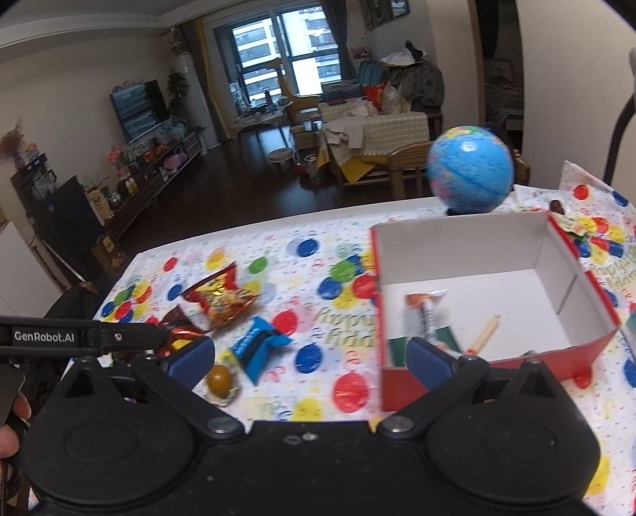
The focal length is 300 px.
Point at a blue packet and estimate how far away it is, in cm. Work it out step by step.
Location: (256, 345)
Opposite edges: (241, 367), (274, 327)
Apparent size = √((274 − 241)² + (367 − 327)²) = 52 px
True size ≈ 6.9 cm
Depth = focal length × true size ÷ apparent size = 300 × 6.9 ÷ 52 = 39.8 cm
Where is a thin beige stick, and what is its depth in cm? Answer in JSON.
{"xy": [482, 335], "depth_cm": 33.3}
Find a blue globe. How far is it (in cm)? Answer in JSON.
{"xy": [469, 174], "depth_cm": 34.0}
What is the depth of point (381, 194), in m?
2.060
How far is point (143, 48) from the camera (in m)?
2.806
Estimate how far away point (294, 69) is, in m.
3.926
